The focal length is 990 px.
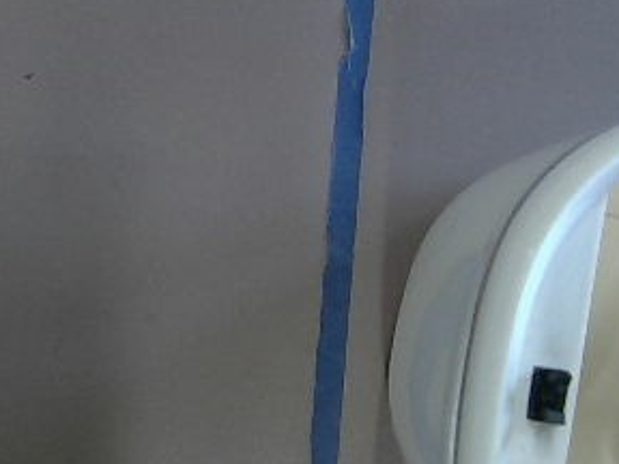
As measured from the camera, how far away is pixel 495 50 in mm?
348

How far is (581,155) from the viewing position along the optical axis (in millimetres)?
215

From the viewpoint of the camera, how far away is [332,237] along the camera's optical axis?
0.344 metres

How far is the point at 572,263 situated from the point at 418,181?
0.440 feet

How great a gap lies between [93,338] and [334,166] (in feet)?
0.334

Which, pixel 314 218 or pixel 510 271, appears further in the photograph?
pixel 314 218

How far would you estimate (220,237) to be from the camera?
34.1cm

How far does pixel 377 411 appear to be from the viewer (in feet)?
1.137

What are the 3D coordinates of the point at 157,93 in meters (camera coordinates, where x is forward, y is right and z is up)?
(0.338, -0.052, 0.047)

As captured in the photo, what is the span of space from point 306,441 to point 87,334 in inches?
3.32

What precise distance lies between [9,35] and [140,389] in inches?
5.10

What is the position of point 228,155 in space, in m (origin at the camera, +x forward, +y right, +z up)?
(0.340, -0.028, 0.026)

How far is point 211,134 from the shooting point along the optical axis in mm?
340

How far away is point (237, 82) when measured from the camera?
13.39 inches

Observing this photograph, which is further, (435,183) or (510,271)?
(435,183)

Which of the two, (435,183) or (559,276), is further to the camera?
(435,183)

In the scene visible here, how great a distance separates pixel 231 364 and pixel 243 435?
0.99 inches

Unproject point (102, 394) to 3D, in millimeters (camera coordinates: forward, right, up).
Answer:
(338, -71, -56)

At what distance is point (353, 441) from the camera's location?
0.346 m

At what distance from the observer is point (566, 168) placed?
0.215 m
